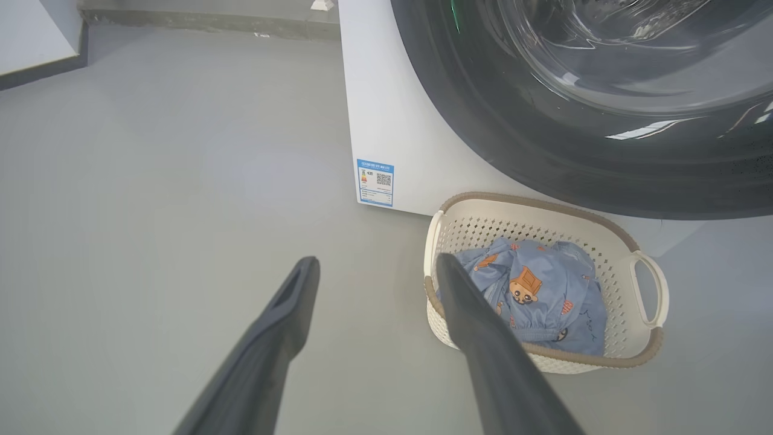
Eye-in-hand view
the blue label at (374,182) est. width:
6.4 cm.
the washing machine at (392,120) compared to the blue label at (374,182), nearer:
The washing machine.
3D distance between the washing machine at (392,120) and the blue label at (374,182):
13.9 cm.
